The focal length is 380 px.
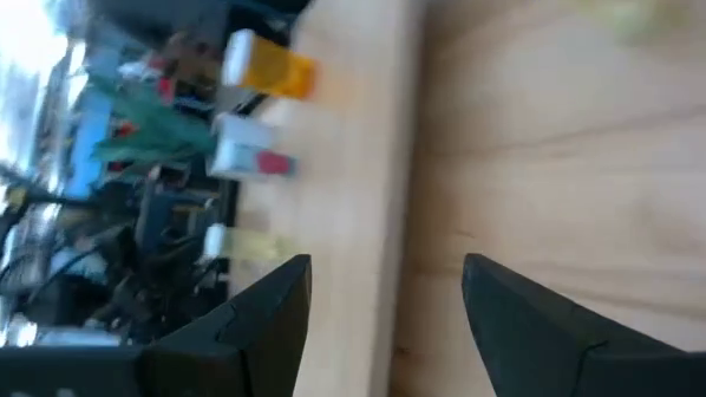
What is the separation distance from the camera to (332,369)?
245 mm

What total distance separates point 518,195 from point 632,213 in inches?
2.14

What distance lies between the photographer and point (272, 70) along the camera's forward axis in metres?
0.337

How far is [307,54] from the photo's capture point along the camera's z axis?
41.0cm

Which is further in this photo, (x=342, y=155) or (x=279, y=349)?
(x=342, y=155)

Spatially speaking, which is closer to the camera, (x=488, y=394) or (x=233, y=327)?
(x=233, y=327)

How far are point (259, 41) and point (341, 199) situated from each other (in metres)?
0.165

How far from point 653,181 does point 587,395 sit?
0.404 ft

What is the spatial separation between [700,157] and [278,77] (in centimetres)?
29.7

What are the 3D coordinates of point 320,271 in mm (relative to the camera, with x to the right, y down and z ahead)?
(-24, 55, 287)

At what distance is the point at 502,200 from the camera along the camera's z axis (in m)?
0.206

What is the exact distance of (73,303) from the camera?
19.13 inches

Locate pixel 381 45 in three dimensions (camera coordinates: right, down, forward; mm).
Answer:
(20, -105, 263)

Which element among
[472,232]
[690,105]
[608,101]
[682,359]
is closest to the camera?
[682,359]

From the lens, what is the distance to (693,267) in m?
0.129

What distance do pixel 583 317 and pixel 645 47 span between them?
0.144 metres

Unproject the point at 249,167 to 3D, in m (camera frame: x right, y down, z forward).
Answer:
(-0.091, -0.028, 0.339)

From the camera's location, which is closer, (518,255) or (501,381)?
(501,381)

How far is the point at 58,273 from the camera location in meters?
0.509

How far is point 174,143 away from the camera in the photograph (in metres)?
0.557

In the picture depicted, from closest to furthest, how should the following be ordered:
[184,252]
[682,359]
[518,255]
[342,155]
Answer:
[682,359], [518,255], [342,155], [184,252]

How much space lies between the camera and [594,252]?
0.159 meters

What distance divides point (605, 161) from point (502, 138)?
5.9 cm
